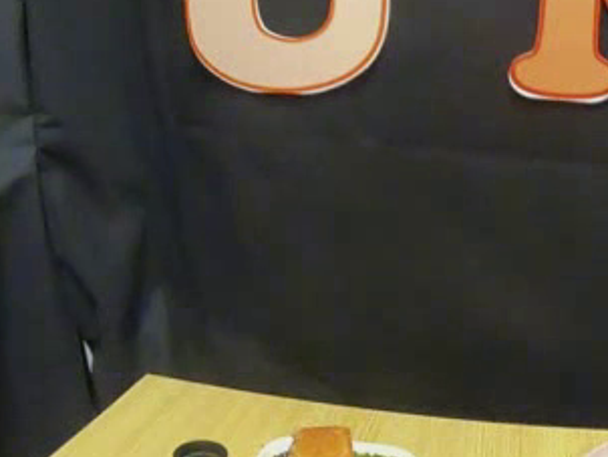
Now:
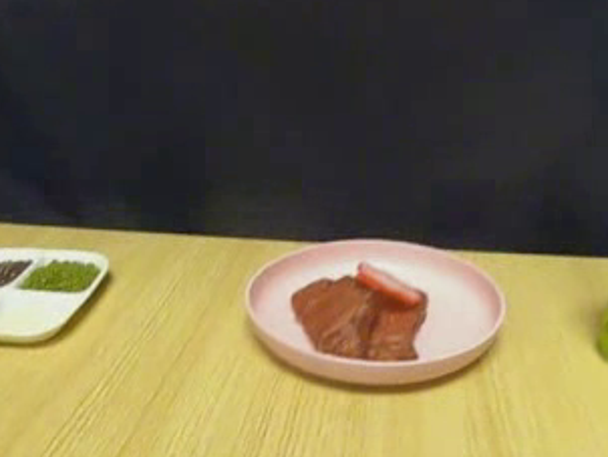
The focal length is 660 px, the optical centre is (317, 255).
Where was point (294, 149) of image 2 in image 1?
[557, 331]
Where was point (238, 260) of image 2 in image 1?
[524, 449]
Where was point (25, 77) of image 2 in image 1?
[271, 232]
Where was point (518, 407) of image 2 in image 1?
out of view
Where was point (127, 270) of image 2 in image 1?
out of view
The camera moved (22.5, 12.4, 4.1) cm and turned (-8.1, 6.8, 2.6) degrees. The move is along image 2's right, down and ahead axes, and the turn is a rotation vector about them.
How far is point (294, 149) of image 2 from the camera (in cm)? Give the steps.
Same point in image 1: (557, 331)
Lens distortion: too large to triangulate
Depth ≈ 75.1 cm
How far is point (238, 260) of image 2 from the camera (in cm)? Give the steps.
Same point in image 1: (524, 449)
Lens distortion: too large to triangulate
Depth ≈ 63.1 cm
